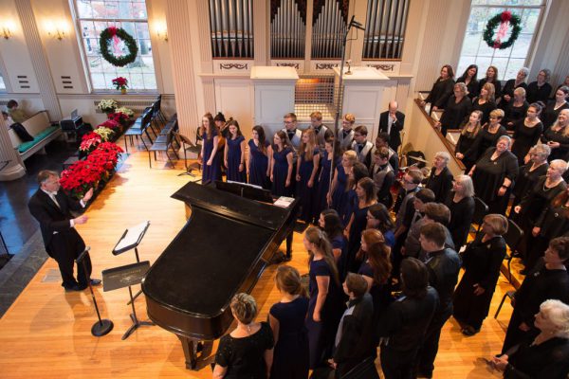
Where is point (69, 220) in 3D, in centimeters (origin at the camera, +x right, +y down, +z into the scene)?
(-220, 32, 395)

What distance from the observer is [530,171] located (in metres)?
4.61

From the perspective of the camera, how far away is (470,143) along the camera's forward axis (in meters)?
5.50

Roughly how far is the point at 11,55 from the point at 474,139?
10731 mm

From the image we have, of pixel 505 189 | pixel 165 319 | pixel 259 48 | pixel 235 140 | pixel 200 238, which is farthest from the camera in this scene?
pixel 259 48

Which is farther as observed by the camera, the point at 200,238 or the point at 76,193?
the point at 76,193

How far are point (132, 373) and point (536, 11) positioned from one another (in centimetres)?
915

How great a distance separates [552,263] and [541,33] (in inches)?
261

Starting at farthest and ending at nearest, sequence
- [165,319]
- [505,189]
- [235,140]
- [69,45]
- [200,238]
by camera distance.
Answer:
[69,45], [235,140], [505,189], [200,238], [165,319]

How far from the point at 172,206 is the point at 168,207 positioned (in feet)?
0.20

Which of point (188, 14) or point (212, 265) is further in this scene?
point (188, 14)

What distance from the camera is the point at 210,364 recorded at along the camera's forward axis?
137 inches

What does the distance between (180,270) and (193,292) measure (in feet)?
1.01

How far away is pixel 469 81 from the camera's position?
21.8ft

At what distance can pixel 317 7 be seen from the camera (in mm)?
6621

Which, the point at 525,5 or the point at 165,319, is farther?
the point at 525,5

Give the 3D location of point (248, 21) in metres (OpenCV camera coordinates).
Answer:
(-0.61, -2.89, 6.62)

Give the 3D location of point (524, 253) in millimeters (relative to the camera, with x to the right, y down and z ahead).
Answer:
(2921, 778, 4684)

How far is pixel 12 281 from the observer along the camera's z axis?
14.9 ft

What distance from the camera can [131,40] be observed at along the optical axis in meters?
10.1

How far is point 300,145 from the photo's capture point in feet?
17.1

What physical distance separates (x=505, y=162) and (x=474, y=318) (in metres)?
2.08

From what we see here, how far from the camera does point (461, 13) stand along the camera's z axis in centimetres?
707
